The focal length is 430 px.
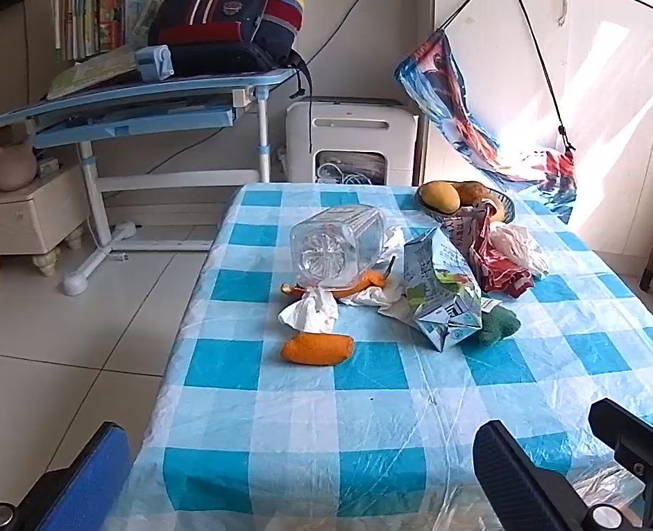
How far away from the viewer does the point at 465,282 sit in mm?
326

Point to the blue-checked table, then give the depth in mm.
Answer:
[372, 452], 240 mm

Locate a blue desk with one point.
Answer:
(143, 105)

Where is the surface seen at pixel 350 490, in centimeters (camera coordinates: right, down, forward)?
(1.6, 13.3, 22.9)

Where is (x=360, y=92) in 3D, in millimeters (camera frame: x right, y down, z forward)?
(112, -546, 1272)

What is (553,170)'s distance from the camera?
3.487ft

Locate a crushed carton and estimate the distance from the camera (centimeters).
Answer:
[441,296], 32.4 centimeters

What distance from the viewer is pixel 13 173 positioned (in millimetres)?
1058

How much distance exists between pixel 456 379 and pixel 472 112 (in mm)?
930

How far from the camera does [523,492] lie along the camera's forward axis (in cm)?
8.0

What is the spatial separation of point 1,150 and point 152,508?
51.34 inches

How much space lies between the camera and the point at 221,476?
0.744 ft

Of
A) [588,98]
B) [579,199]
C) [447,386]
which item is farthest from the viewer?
[579,199]

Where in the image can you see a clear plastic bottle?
(337, 251)

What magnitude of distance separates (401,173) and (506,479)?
3.669 feet

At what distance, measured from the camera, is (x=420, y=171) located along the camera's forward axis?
1176 mm

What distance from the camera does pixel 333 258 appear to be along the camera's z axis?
13.38 inches

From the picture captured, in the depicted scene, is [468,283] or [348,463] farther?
[468,283]

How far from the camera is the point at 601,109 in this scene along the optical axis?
1012 millimetres

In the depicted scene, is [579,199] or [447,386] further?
[579,199]

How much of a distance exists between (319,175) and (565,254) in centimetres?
81.7
